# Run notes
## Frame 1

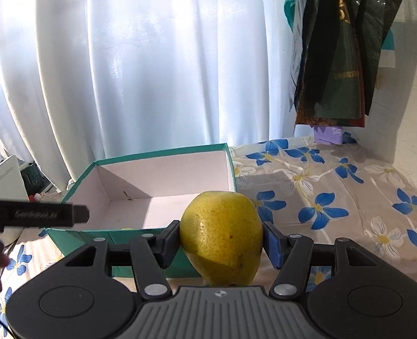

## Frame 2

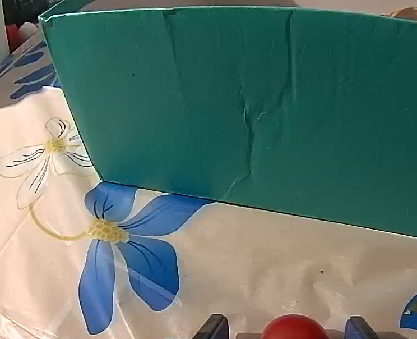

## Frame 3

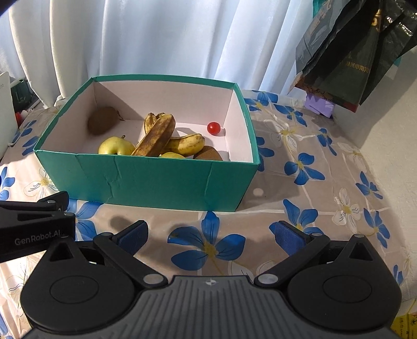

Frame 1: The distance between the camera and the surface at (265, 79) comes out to 558 mm.
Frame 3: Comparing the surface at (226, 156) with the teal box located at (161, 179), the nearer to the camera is the teal box located at (161, 179).
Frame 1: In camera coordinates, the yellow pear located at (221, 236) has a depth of 107 mm.
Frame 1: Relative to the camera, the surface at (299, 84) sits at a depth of 369 mm.
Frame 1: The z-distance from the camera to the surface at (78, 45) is 439 mm.
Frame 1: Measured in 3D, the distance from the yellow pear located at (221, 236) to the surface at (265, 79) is 551 mm.
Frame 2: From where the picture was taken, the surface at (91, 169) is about 268 mm away.
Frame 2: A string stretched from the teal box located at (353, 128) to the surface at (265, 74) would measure 41 mm.
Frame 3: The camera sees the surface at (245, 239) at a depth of 267 mm.
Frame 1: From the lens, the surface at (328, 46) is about 299 mm away.
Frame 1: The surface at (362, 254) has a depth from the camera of 66 mm.
